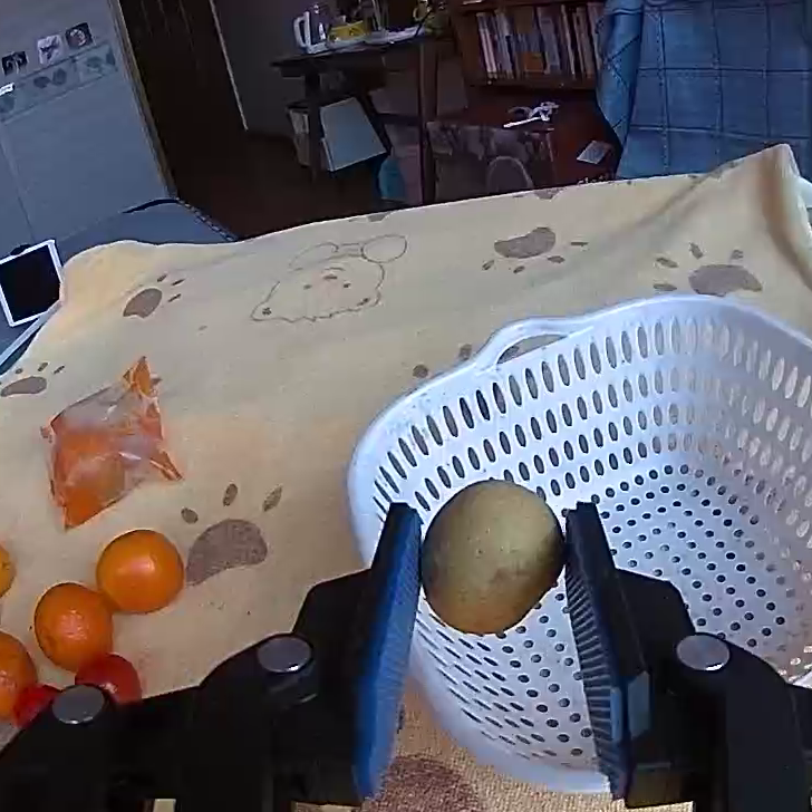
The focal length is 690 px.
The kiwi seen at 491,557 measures 0.027 m across.
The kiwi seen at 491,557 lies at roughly 0.111 m from the camera.
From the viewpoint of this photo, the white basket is 0.264 m away.
